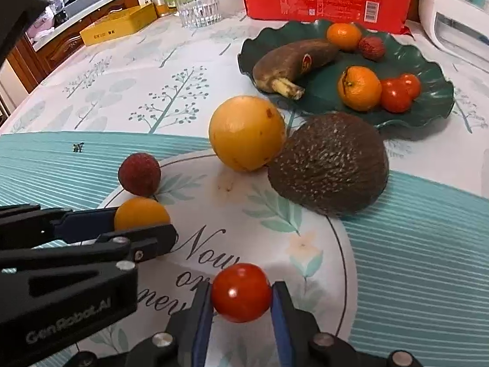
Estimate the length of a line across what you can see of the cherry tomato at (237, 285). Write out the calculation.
Real size ≈ 2.6 cm
Endpoints: (229, 267), (253, 320)
Apparent size = √((253 - 229)² + (320 - 267)²) = 58 px
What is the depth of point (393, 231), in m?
0.16
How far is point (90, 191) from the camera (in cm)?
21.0
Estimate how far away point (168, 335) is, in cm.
7.6
